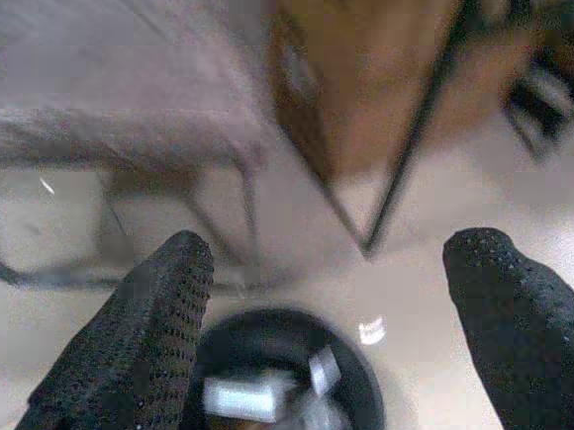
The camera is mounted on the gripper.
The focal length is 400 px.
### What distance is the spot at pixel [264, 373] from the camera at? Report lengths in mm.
It's about 574 mm away.

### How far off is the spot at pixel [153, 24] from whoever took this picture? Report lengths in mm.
It's roughly 518 mm from the lens.

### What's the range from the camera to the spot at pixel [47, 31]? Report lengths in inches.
19.9 in, roughly.

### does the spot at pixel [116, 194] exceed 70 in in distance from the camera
No

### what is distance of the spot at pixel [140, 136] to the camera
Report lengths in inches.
16.9 in from the camera.

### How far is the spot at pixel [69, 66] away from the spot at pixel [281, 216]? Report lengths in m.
It comes to 0.503 m.

